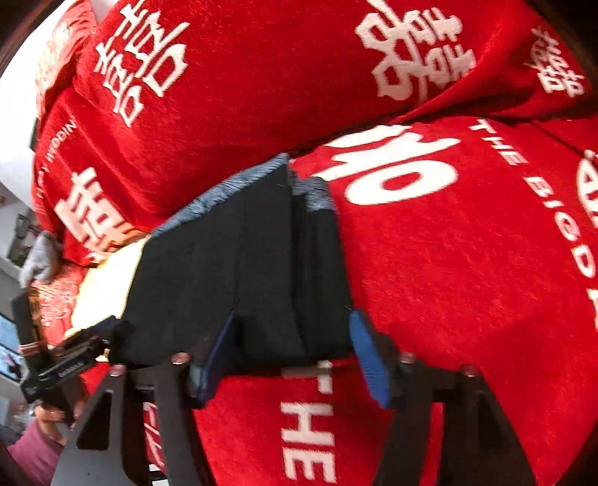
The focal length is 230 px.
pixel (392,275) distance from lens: 165 mm
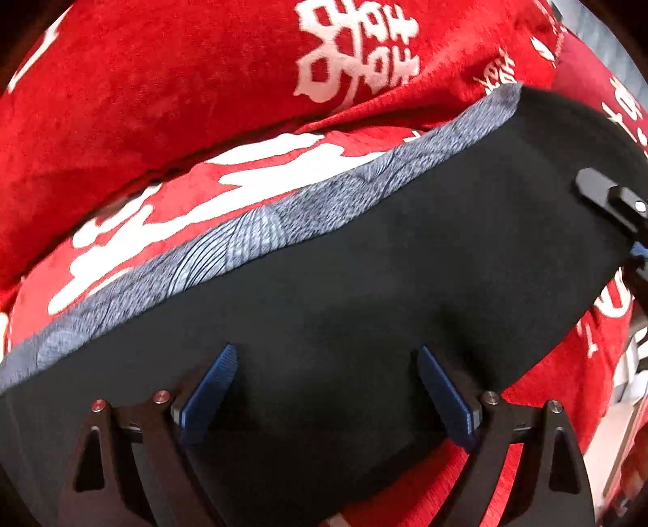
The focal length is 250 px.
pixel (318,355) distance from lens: 109 mm
